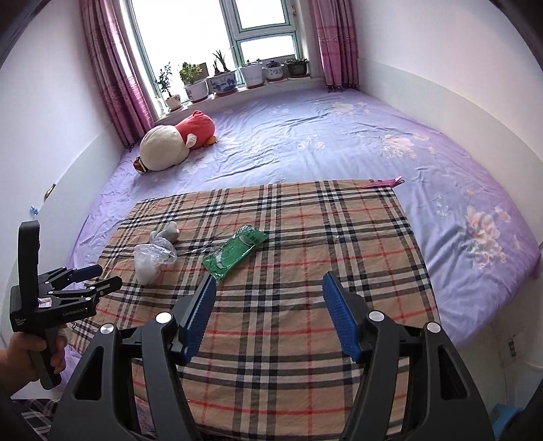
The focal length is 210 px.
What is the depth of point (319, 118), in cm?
117.9
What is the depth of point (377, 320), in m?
0.07
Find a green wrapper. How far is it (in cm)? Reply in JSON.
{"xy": [234, 250], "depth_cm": 27.3}
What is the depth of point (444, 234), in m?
0.49
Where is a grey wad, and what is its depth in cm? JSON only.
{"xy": [168, 232], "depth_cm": 30.5}
